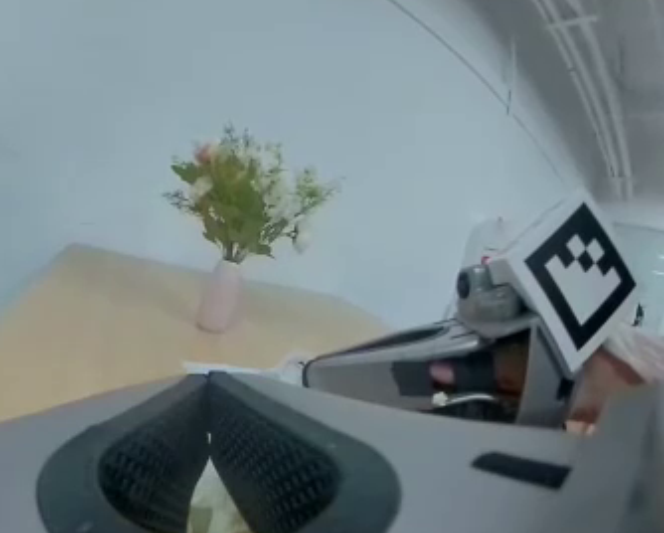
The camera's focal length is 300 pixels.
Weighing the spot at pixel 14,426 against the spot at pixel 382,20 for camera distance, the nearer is the spot at pixel 14,426.
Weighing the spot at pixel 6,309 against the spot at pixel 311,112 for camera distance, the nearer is the spot at pixel 6,309.
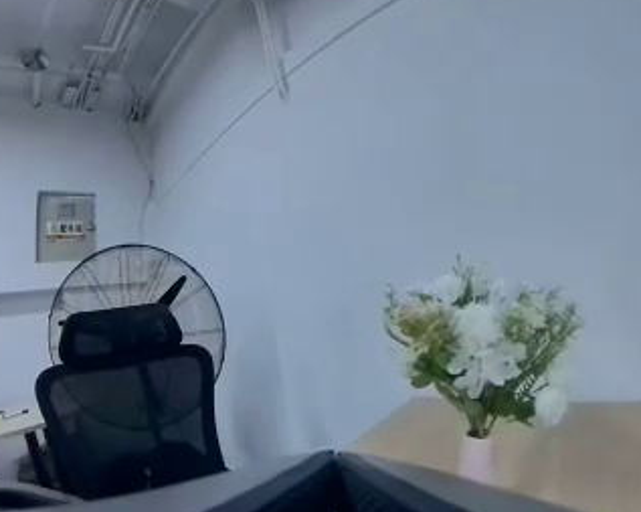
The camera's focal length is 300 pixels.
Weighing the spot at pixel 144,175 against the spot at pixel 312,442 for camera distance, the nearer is the spot at pixel 312,442.
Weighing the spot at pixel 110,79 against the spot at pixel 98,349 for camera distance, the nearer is the spot at pixel 98,349.
